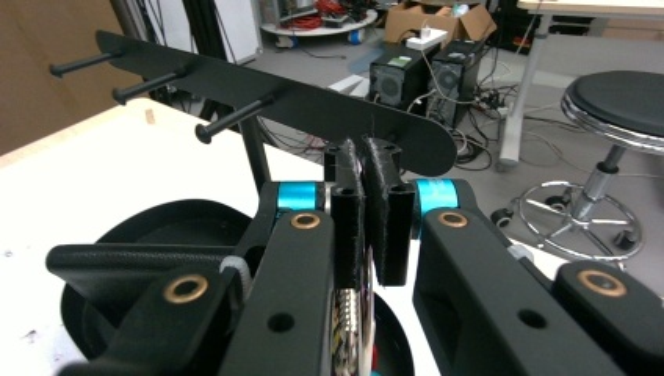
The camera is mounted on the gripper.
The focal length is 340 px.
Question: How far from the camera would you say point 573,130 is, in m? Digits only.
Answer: 1.570

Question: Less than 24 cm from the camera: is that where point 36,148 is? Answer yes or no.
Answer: no

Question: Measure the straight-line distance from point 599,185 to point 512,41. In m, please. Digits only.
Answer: 1.804

